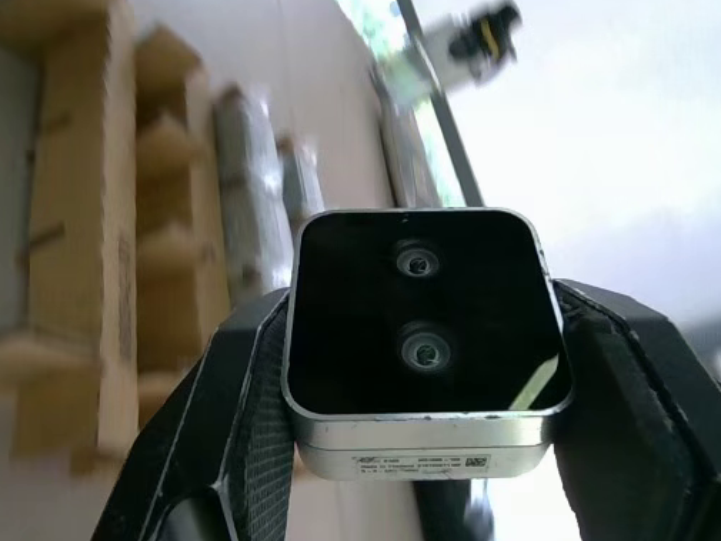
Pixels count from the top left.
front-most of the spot at [276, 16], the tray near [59, 207] = the tray near [59, 207]
depth of the spot at [439, 447] = 86 mm
camera depth of the spot at [430, 271] = 96 mm
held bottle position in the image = held bottle not visible
